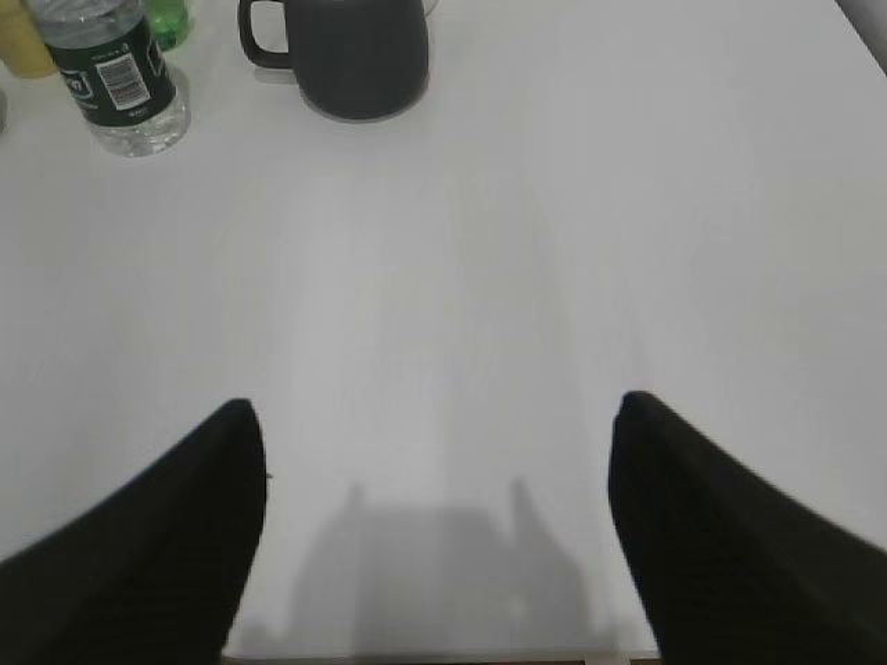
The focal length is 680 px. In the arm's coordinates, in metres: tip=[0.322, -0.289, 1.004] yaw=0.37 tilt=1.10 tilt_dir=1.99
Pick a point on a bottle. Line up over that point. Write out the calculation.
Bottle: pixel (100, 40)
Where the gripper would land: (484, 657)
Gap right in the image ≈ -0.180 m
Gap up in the image ≈ 0.281 m
Image right, in the arm's axes = (cos(yaw), sin(yaw)) = (cos(0.37), sin(0.37)) = (0.932, 0.362)
Image up, in the arm's axes = (-sin(yaw), cos(yaw)) = (-0.362, 0.932)
Move = gap right × image right + gap up × image up = -0.180 × (0.932, 0.362) + 0.281 × (-0.362, 0.932) = (-0.269, 0.197) m
New position = tip + move = (0.322, -0.289) + (-0.269, 0.197) = (0.053, -0.092) m
Length of the move = √((-0.269)² + 0.197²) = 0.333 m
Lined up before moving (within 0.02 m)? 0.333 ≥ 0.02, so no
